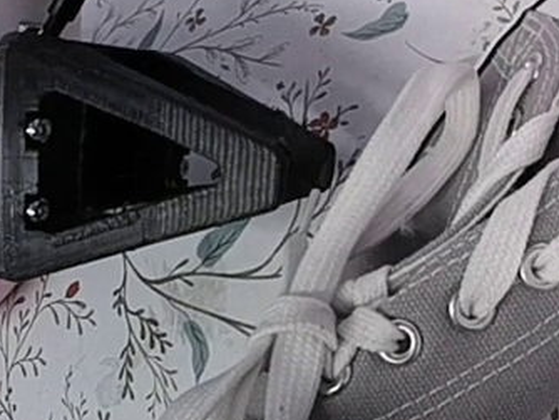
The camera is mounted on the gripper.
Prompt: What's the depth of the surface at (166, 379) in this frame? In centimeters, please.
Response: Its depth is about 21.6 centimeters.

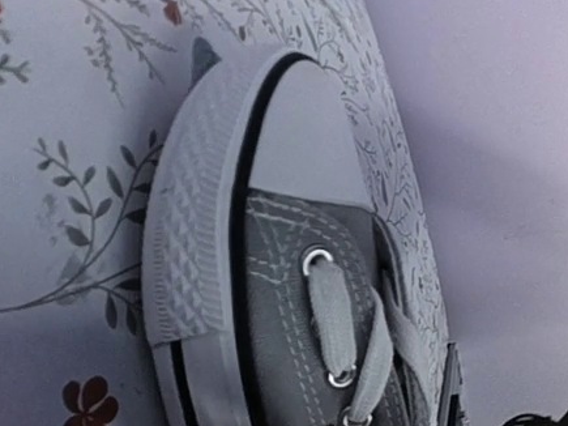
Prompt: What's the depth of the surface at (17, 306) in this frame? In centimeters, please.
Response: Its depth is about 7.5 centimeters.

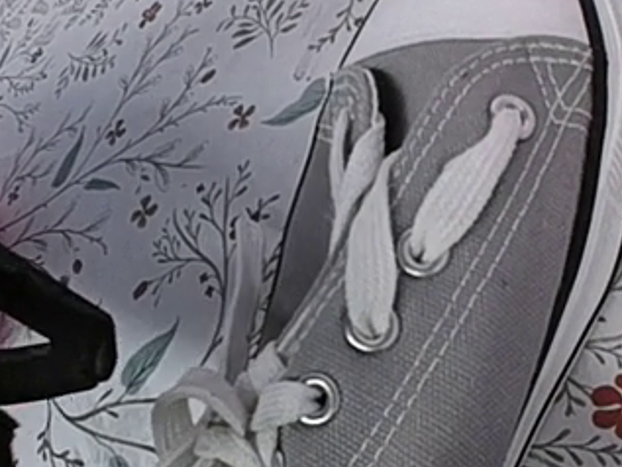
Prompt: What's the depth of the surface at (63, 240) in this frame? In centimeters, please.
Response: Its depth is about 29.0 centimeters.

